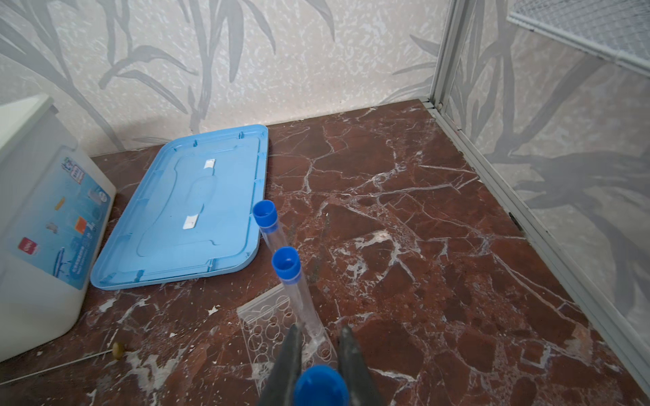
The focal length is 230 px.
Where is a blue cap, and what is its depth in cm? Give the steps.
Pixel: (265, 213)
Edge pixels: (260, 201), (270, 226)
Size in the image = sqrt((270 - 260)**2 + (226 - 201)**2) = 27 px
Physical size ~ 1.8 cm
Depth = focal length * physical size / size in the image = 230 * 1.8 / 27 = 15.3 cm
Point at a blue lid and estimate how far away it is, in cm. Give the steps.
Pixel: (285, 260)
Edge pixels: (273, 266), (299, 260)
Size in the image = sqrt((299 - 273)**2 + (266 - 260)**2) = 27 px
Physical size ~ 1.5 cm
Depth = focal length * physical size / size in the image = 230 * 1.5 / 27 = 12.8 cm
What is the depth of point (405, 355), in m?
0.23
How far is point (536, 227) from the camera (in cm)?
34.6
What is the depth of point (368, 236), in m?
0.32
